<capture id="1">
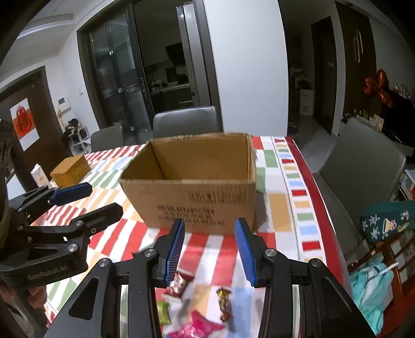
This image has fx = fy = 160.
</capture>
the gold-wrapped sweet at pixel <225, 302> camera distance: 19 centimetres.
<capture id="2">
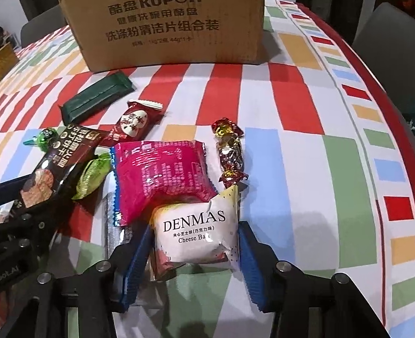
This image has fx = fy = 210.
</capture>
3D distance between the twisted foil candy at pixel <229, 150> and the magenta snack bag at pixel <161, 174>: 5 centimetres.
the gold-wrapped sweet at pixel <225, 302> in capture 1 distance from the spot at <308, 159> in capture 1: 189 centimetres.
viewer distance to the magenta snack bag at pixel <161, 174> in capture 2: 12 centimetres.
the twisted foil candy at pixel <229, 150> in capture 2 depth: 14 centimetres.
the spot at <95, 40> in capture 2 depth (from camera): 19 centimetres.
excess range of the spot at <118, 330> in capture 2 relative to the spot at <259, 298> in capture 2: 2 centimetres.
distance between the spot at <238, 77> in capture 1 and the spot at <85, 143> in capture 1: 200 centimetres.
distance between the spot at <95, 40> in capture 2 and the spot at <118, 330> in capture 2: 29 centimetres.
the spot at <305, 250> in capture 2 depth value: 12 centimetres.
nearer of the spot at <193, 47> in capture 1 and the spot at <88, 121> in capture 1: The spot at <193, 47> in capture 1.
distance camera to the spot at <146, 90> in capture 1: 136 centimetres.
